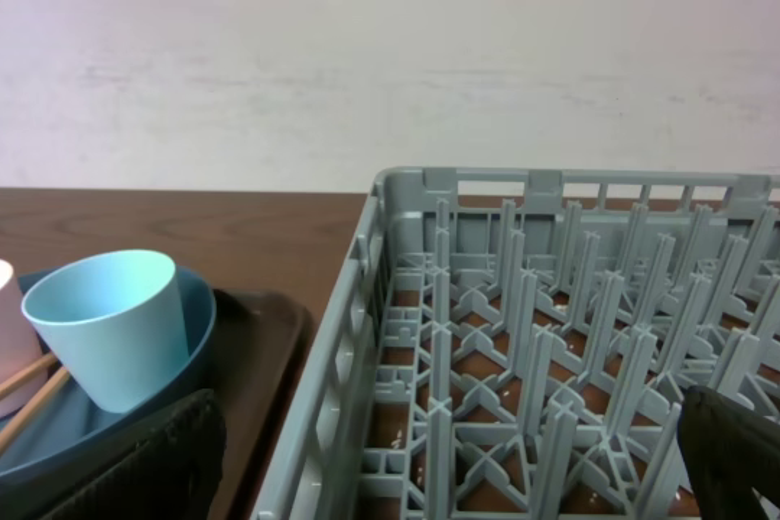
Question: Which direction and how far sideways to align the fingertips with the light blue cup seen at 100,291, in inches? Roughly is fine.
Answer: Left by 9 inches

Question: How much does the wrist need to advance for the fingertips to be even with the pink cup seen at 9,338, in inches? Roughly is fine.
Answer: Approx. 6 inches

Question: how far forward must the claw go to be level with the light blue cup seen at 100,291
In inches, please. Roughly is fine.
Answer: Approx. 7 inches

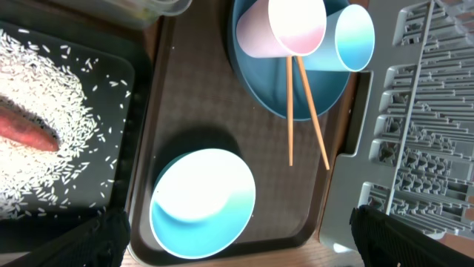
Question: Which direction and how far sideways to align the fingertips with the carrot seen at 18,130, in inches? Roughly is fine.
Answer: Left by 7 inches

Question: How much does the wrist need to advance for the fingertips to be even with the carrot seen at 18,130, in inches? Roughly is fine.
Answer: Approx. 4 inches

